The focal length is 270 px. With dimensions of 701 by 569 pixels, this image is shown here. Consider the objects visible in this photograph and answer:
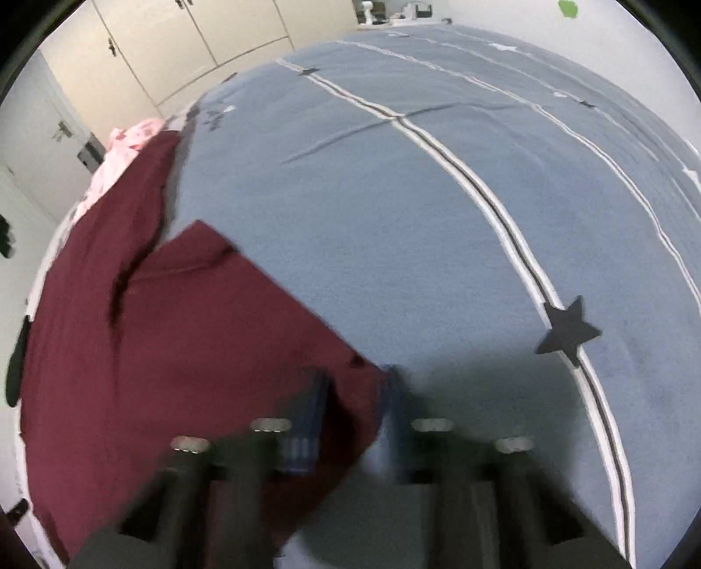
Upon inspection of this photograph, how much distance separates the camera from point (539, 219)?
0.393 ft

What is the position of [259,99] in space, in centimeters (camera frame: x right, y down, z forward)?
(-13.7, -30.8, 30.6)

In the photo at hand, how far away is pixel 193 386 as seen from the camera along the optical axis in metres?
0.114

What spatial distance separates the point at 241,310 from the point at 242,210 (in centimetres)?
8.1

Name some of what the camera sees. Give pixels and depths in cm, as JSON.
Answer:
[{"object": "bed", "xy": [438, 210], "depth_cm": 13.5}]

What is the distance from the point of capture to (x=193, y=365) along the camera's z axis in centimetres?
11.9

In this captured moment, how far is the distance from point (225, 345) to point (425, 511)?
0.115 m

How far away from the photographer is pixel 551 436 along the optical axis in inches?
3.00

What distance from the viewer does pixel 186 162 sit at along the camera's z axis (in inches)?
9.95

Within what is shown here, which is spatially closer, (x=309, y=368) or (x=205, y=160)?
(x=309, y=368)

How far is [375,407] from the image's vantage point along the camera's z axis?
3.84 inches

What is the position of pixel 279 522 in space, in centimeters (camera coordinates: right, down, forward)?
(-2.9, 9.0, 8.1)

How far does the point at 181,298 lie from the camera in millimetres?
140

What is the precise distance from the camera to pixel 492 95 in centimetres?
19.7

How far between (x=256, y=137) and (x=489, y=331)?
0.895 ft

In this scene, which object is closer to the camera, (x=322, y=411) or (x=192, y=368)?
(x=322, y=411)

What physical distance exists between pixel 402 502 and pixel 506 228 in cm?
13.7

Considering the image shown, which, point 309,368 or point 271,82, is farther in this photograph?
point 271,82
